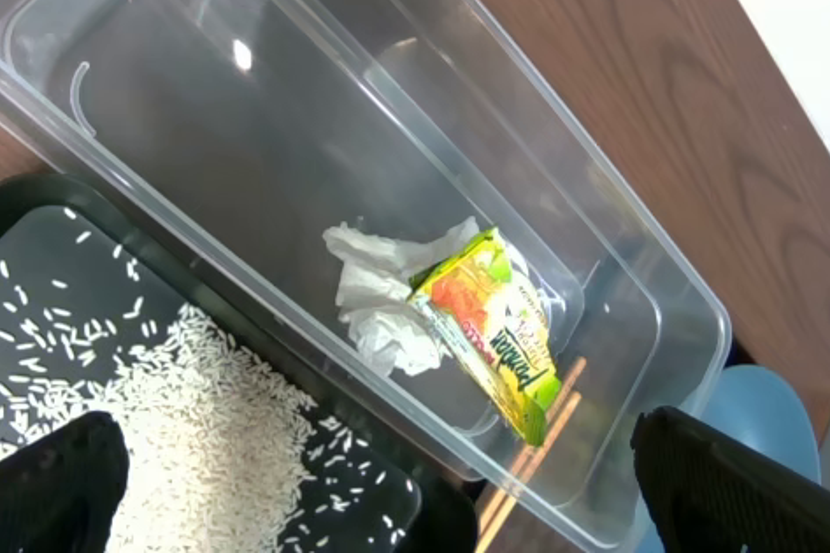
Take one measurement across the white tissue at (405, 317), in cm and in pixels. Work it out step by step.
Actual span ≈ 6.4 cm
Edges: (401, 241), (408, 373)
Apparent span = √((408 − 401)² + (373 − 241)²) = 132 px
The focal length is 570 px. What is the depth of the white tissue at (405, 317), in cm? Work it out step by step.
Depth = focal length × actual span ÷ apparent span = 570 × 6.4 ÷ 132 = 27.6 cm
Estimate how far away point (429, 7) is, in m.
0.224
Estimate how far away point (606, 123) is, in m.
0.387
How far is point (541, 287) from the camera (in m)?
0.349
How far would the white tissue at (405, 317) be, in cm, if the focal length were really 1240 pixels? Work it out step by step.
Depth = focal length × actual span ÷ apparent span = 1240 × 6.4 ÷ 132 = 60.1 cm
